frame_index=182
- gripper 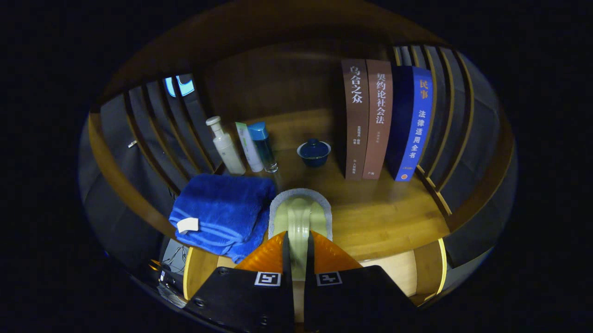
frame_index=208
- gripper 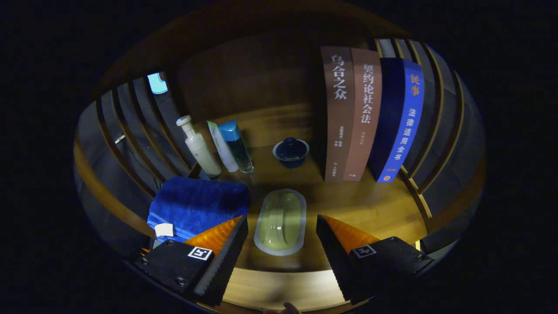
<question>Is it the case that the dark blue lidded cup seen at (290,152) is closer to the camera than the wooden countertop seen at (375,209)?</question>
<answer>no</answer>
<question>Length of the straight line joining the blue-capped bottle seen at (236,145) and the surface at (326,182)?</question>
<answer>19.4 cm</answer>
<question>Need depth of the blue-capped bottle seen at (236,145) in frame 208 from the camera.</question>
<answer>27.0 cm</answer>
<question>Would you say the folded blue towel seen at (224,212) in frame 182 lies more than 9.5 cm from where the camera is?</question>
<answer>yes</answer>
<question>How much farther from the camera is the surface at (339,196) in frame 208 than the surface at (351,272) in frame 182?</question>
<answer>17.9 cm</answer>
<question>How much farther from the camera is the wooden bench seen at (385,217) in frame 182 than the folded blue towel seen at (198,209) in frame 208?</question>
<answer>3.2 cm</answer>
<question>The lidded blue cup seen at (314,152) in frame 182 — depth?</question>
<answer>32.3 cm</answer>
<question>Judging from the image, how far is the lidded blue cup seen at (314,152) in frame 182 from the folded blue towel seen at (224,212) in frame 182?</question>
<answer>22.2 cm</answer>
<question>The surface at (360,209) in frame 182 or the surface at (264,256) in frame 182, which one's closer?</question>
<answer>the surface at (264,256) in frame 182</answer>
